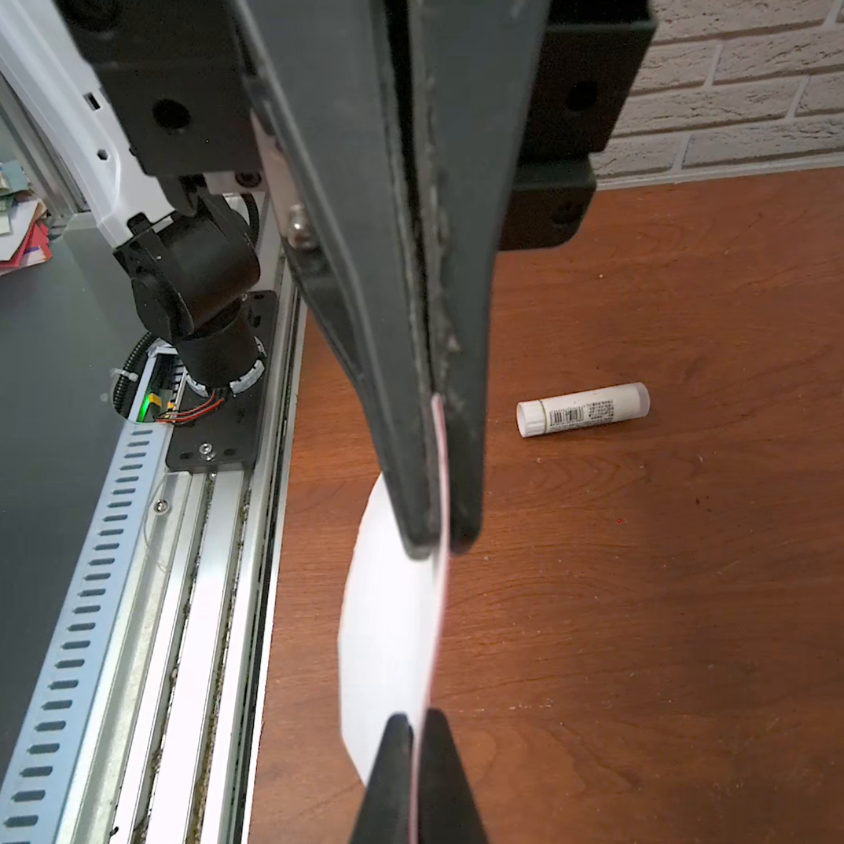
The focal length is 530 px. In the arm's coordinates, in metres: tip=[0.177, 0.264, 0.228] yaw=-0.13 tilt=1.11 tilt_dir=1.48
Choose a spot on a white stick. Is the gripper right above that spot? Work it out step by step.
White stick: at (584, 407)
Where the gripper would land: (444, 820)
Offset right in the image ≈ 0.116 m
Offset up in the image ≈ 0.239 m
Image right, in the arm's axes = (cos(yaw), sin(yaw)) = (cos(-0.13), sin(-0.13)) = (0.992, -0.130)
Image up, in the arm's axes = (-sin(yaw), cos(yaw)) = (0.130, 0.992)
Move = offset right × image right + offset up × image up = 0.116 × (0.992, -0.130) + 0.239 × (0.130, 0.992) = (0.146, 0.222) m
Target = tip + move = (0.177, 0.264) + (0.146, 0.222) = (0.323, 0.486) m
Distance to move = √(0.146² + 0.222²) = 0.266 m
Lined up (within 0.02 m)? 0.266 ≥ 0.02, so no
